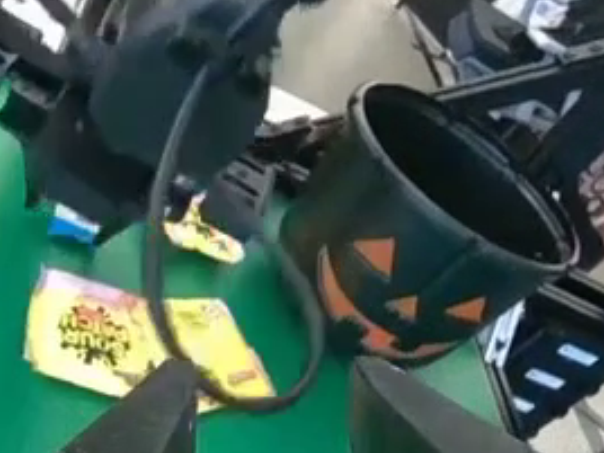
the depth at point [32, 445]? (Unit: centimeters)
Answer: Its depth is about 32.2 cm.
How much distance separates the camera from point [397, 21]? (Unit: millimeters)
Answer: About 4156 mm.
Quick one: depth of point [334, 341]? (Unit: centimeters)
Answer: Around 48.4 cm.
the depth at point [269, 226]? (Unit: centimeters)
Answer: Estimated at 56.0 cm.
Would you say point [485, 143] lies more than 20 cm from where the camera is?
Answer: yes
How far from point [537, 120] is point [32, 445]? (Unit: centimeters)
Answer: approx 46.9 cm
